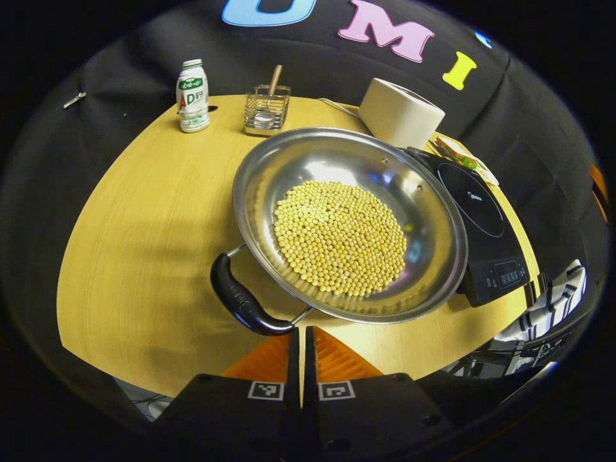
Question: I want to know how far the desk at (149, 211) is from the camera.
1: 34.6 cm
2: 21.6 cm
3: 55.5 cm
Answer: 2

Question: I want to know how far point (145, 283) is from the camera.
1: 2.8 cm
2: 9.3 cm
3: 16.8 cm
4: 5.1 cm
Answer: 3

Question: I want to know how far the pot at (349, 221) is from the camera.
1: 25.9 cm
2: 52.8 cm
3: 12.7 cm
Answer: 1

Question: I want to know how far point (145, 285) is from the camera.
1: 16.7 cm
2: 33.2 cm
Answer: 1

